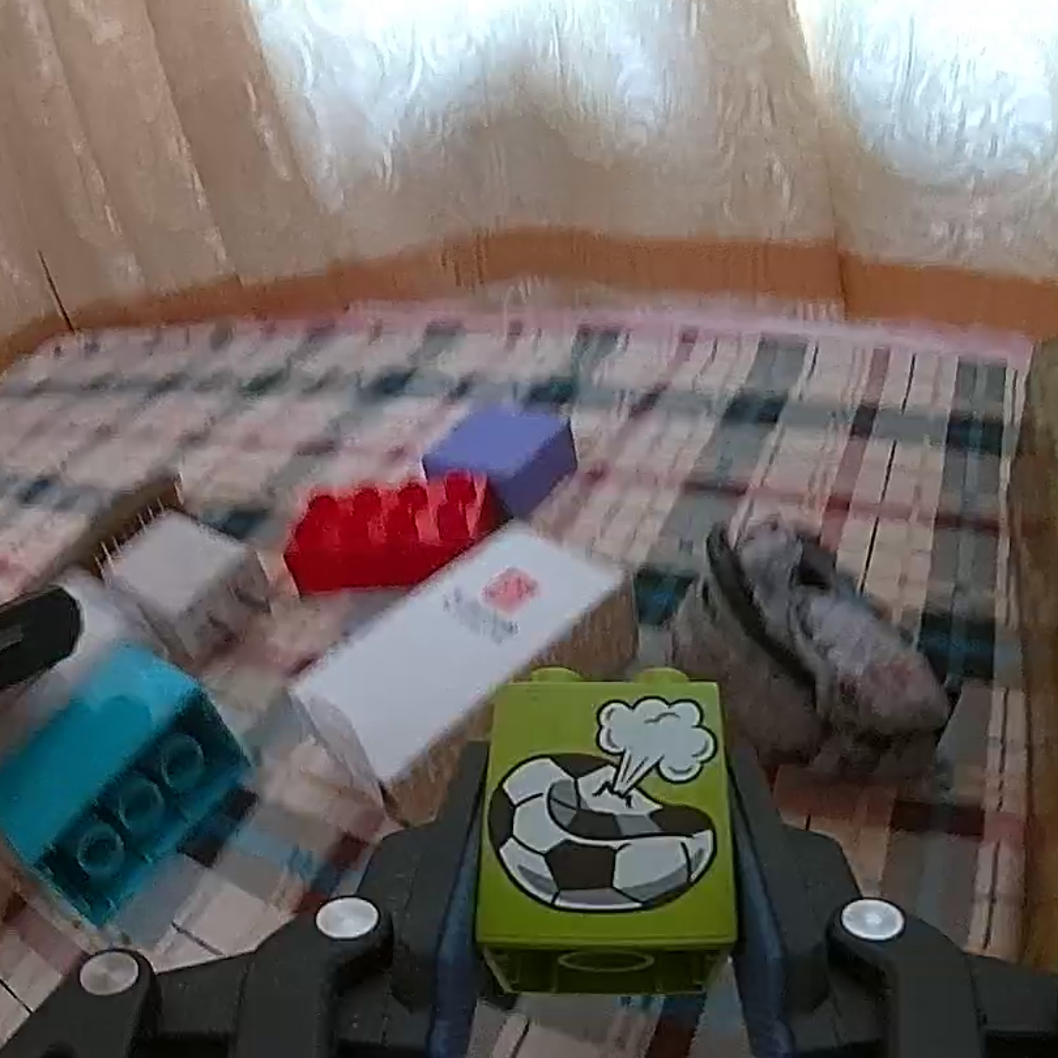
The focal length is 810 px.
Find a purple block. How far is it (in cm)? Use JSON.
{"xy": [523, 452], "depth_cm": 25.8}
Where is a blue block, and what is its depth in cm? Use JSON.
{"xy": [137, 758], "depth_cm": 16.6}
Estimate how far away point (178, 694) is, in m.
0.172
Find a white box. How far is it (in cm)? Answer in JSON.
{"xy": [399, 694], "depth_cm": 17.2}
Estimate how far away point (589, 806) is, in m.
0.097
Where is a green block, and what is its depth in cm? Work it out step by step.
Position in the image: (609, 870)
Edge pixels: (483, 831), (730, 831)
Span in the image = 730 − 483 = 247 px
Physical span ≈ 3.0 cm
Depth = focal length × physical span ÷ span in the image = 810 × 3.0 ÷ 247 = 9.8 cm
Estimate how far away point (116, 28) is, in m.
0.345
